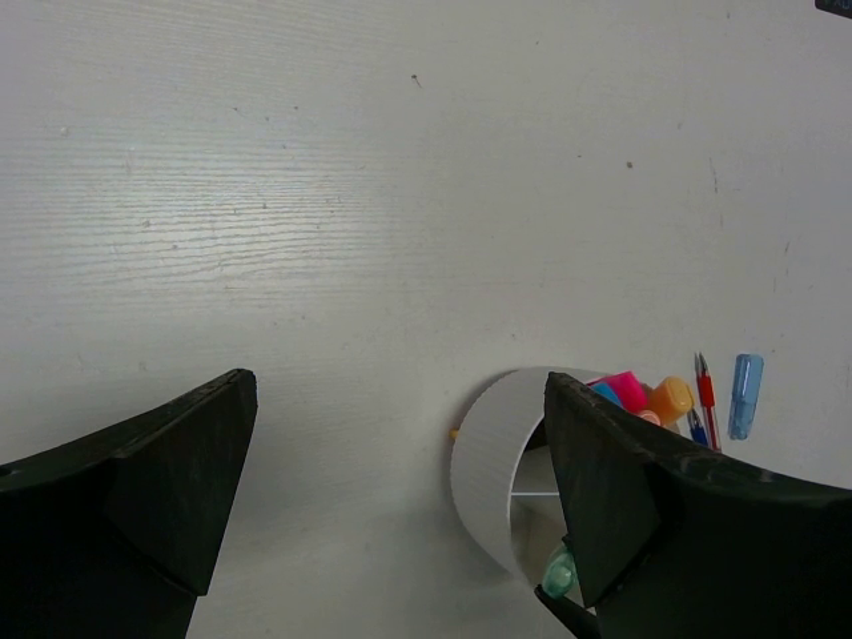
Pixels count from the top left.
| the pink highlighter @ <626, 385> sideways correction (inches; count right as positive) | +5.0 |
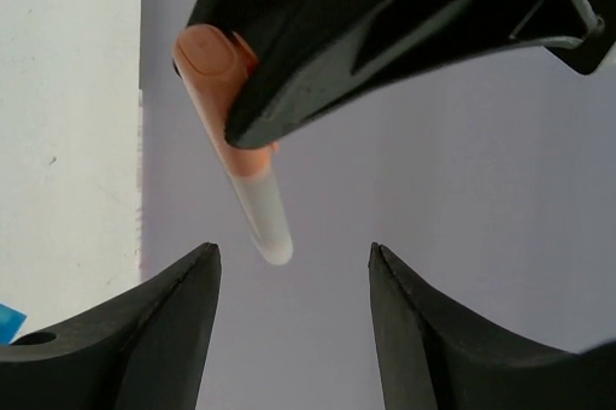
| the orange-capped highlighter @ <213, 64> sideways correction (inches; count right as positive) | -0.7 |
